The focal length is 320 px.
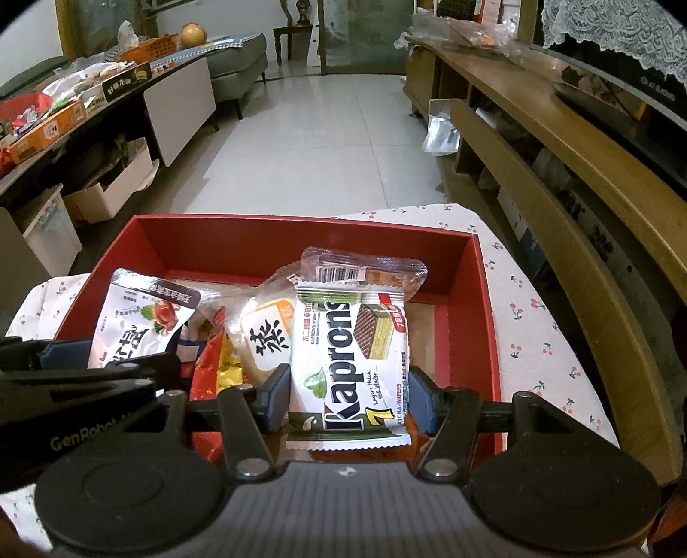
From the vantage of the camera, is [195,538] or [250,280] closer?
[195,538]

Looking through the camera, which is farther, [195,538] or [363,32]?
[363,32]

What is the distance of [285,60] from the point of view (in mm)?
2508

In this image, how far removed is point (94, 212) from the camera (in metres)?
0.575

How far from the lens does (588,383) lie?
208 mm

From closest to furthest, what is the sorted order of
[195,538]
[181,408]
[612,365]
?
[195,538] < [181,408] < [612,365]

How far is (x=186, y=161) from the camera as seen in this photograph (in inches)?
41.43

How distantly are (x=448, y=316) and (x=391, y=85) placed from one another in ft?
6.592

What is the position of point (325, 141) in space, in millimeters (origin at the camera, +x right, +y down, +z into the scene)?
(-82, -589, 1104)

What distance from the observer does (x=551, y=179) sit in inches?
12.54

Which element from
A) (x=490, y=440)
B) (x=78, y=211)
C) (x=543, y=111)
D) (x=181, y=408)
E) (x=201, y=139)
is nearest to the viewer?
(x=181, y=408)

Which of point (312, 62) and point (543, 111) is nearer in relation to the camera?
point (543, 111)

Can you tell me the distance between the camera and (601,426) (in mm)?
182

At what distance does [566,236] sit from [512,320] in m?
0.125

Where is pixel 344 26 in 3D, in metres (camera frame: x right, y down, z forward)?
(-0.025, -2.061, 1.782)

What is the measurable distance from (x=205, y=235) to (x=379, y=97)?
1666 millimetres

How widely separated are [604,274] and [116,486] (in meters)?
0.340

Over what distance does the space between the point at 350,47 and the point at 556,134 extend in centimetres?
242.5

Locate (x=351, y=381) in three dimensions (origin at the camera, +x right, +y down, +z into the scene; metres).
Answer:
(0.002, 0.036, 0.135)

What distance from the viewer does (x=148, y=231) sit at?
24.0 cm

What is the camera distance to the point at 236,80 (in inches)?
45.17

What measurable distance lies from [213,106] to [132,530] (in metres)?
1.531

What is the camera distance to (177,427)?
0.210 ft
